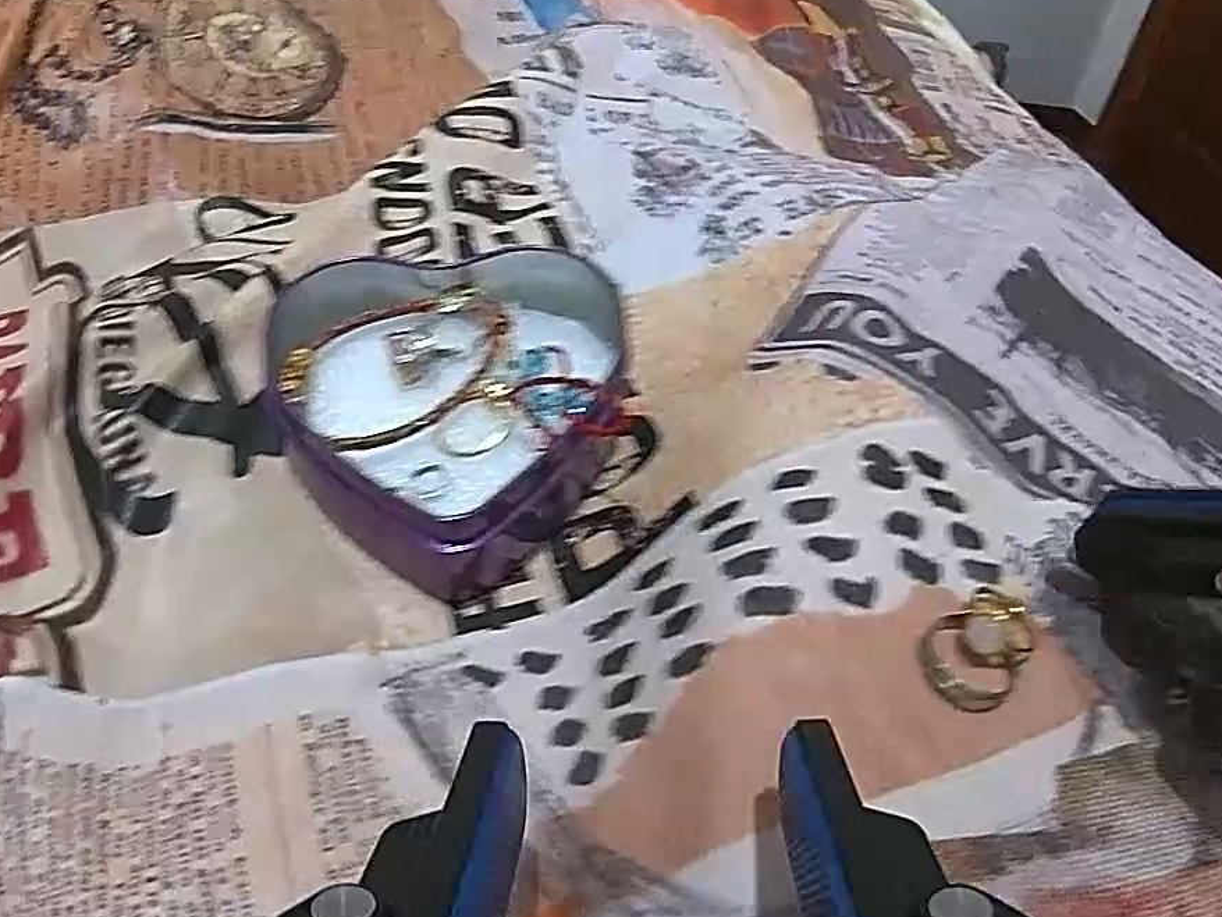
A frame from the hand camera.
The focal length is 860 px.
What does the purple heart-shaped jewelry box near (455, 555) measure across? Looks like 9 centimeters.
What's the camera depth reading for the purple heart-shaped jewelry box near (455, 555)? 20 centimeters or so.
